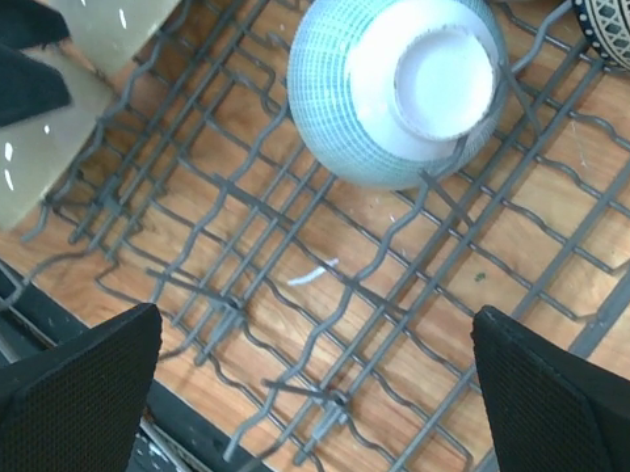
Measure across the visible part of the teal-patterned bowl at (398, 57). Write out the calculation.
Physical span ≈ 9.7 cm
Opposite edges: (288, 76), (503, 76)
Apparent span = 503 − 288 = 215 px
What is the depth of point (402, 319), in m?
0.311
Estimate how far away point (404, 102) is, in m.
0.235
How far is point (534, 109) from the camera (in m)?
0.299
